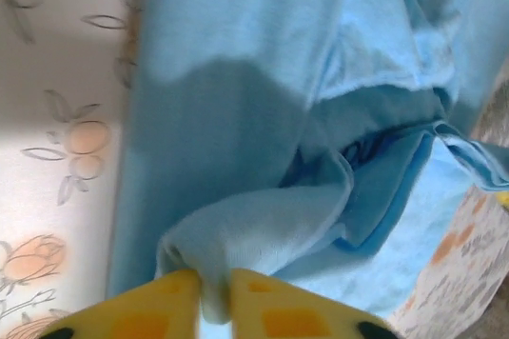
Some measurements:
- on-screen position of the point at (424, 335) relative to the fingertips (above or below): below
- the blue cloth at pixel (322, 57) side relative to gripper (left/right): right
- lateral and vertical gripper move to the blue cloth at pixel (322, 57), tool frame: right by 3.8 centimetres / up by 4.4 centimetres
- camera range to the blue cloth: 12.9 centimetres
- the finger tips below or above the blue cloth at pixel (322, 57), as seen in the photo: below
